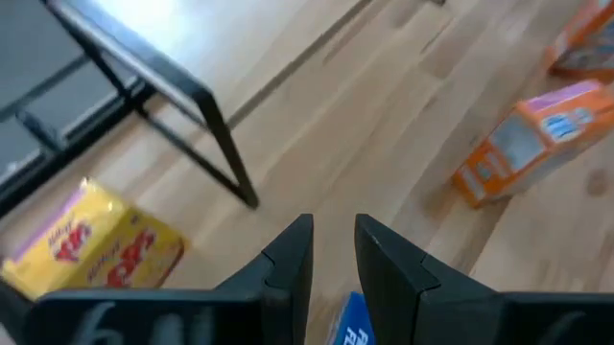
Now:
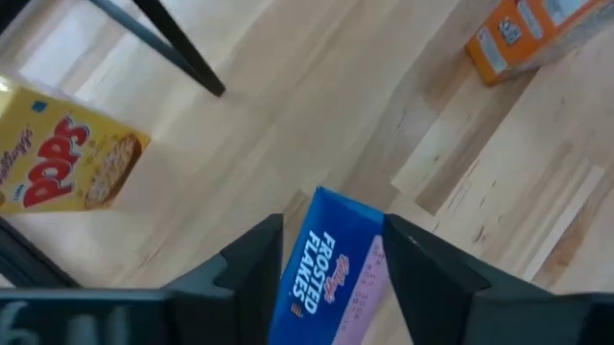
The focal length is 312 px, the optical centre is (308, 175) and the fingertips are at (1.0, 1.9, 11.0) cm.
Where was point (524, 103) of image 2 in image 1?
[505, 223]
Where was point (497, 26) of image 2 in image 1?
[473, 167]
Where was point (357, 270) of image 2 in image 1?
out of view
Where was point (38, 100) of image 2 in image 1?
[135, 215]
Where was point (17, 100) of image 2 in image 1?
[126, 215]
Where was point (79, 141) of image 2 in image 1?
[147, 246]
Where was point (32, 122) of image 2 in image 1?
[126, 231]
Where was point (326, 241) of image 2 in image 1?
[361, 337]
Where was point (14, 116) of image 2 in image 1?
[120, 227]
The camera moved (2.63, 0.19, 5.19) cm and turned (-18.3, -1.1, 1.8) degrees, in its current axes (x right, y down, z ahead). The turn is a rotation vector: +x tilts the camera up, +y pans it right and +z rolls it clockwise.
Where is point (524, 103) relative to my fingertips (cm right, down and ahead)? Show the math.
Same point in image 1: (505, 223)
Lens distortion: small, but the shift is too small to rely on once the turn is undone
Depth by eye ≈ 25.7 cm
Right of the camera ≈ 18.0 cm
Down from the camera ≈ -6.0 cm
From the fingertips = (right, down, depth) − fingertips = (18.0, -6.0, 25.7) − (1.0, 1.9, 11.0) = (17.0, -7.9, 14.7) cm
Would closing now pinch that exact spot? no
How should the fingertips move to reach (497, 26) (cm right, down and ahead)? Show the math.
Same point in image 1: (473, 167)
Lens distortion: small
Without the rotation = (473, 167) rotated by (18.3, 1.1, -1.8) degrees = (490, 56)
Disparity in y = 56 − 26 = 30 px
Pixels from centre = 56 − 175 = -119 px
Depth = (focal length × move down − pixels from centre × move ahead) / disparity = (312 × 0.19 − (-119) × 5.19) / 30 = (59.28 − (-617.61)) / 30 = 676.89 / 30 = 22.6 cm
Right of the camera ≈ 13.9 cm
Down from the camera ≈ -11.0 cm
From the fingertips = (right, down, depth) − fingertips = (13.9, -11.0, 22.6) − (1.0, 1.9, 11.0) = (12.9, -12.9, 11.6) cm
Would closing now pinch that exact spot? no
